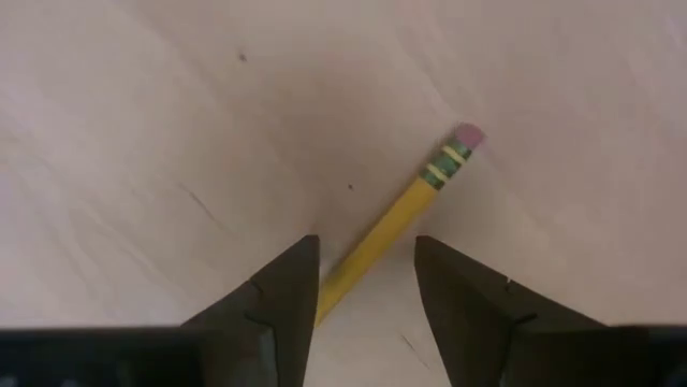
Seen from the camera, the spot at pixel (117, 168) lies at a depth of 8.7 cm.
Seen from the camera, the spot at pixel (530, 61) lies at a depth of 8.9 cm.
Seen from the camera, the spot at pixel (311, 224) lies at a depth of 9.6 cm.
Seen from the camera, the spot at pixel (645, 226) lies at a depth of 10.6 cm.
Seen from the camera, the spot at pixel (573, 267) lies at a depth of 10.7 cm.
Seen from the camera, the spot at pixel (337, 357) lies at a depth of 10.9 cm.
